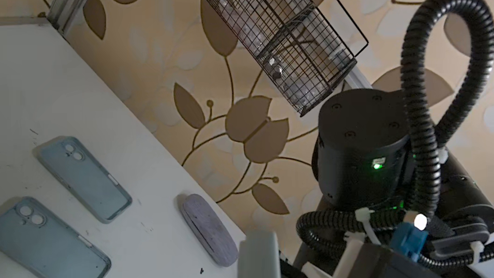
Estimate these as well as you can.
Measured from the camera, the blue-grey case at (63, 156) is 51.2 cm away.
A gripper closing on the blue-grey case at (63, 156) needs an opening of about 6.9 cm.
